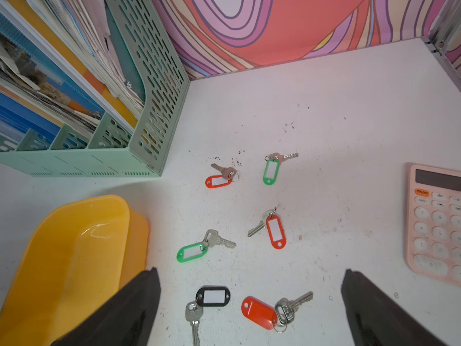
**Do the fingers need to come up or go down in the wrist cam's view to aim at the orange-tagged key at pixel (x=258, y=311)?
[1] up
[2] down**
[2] down

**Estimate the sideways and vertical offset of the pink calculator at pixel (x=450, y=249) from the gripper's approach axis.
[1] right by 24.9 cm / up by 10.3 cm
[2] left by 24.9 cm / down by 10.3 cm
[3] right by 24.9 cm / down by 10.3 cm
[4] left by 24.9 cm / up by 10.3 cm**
[3] right by 24.9 cm / down by 10.3 cm

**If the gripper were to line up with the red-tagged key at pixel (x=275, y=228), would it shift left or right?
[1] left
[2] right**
[2] right

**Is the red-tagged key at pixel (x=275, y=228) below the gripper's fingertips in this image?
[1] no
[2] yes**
[1] no

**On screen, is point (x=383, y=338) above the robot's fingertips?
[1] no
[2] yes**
[1] no

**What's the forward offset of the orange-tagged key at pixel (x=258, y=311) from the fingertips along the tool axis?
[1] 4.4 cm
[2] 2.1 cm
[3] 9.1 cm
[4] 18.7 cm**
[3] 9.1 cm

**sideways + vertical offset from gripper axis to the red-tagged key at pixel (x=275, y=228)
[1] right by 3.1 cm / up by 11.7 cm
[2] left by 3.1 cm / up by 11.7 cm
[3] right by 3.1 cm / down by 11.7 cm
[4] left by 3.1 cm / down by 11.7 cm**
[3] right by 3.1 cm / down by 11.7 cm

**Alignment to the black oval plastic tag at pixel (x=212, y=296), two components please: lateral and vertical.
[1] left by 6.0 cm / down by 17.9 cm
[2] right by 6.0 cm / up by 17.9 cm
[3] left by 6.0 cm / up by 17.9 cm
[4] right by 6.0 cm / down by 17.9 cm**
[1] left by 6.0 cm / down by 17.9 cm

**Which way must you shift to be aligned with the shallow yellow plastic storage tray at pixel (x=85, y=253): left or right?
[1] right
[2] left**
[2] left

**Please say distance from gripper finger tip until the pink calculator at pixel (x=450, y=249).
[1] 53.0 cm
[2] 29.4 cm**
[2] 29.4 cm

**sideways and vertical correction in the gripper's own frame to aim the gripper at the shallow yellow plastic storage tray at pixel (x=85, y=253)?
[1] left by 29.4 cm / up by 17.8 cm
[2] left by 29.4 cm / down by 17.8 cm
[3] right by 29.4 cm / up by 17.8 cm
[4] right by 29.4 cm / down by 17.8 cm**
[2] left by 29.4 cm / down by 17.8 cm

